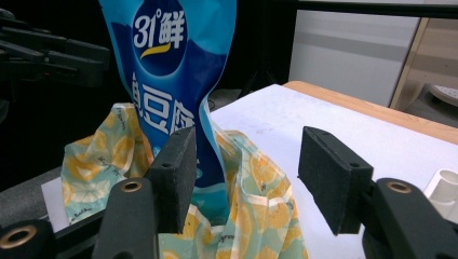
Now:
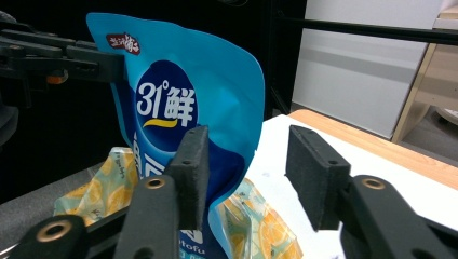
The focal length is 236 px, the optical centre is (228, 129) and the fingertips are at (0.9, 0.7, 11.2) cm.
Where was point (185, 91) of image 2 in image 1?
[176, 14]
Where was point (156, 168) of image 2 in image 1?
[154, 95]
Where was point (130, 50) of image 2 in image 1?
out of view
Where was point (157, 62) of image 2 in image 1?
out of view
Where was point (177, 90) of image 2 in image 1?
[169, 14]
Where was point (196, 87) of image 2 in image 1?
[184, 7]
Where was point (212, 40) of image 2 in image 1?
out of view
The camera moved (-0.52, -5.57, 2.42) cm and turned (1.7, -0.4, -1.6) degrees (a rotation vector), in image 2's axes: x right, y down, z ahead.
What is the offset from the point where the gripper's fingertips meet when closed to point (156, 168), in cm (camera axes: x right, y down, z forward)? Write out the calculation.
In image 1: (154, 95)
Lens distortion: small
Corrected for the turn = (154, 95) rotated by (-1.7, 0.4, 1.6) degrees = (157, 100)
Disparity in y = 100 − 168 = -68 px
Pixels from centre = 100 − 129 = -29 px
Depth = (focal length × move down − pixels from centre × move ahead) / disparity = (236 × (-5.57) − (-29) × 2.42) / (-68) = (-1314.52 − (-70.18)) / (-68) = -1244.34 / (-68) = 18.3 cm
Right of the camera = (x − centre x) × depth / focal length = (156 − 228) × 18.3 / 236 = -5.6 cm
Down from the camera = (y − centre y) × depth / focal length = (168 − 129) × 18.3 / 236 = 3.0 cm
Offset = (right, down, depth) − fingertips = (-5.6, 3.0, 18.3) − (0.9, 0.7, 11.2) = (-6.5, 2.3, 7.1) cm
Between the fingers? no
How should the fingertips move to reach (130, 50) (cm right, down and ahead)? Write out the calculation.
In image 1: out of view, so can't triangulate
Depth by eye ≈ 17.9 cm
Right of the camera = (x − centre x) × depth / focal length = (130 − 228) × 17.9 / 236 = -7.4 cm
Down from the camera = (y − centre y) × depth / focal length = (50 − 129) × 17.9 / 236 = -6.0 cm
Offset = (right, down, depth) − fingertips = (-7.4, -6.0, 17.9) − (0.9, 0.7, 11.2) = (-8.3, -6.7, 6.7) cm
Between the fingers? no
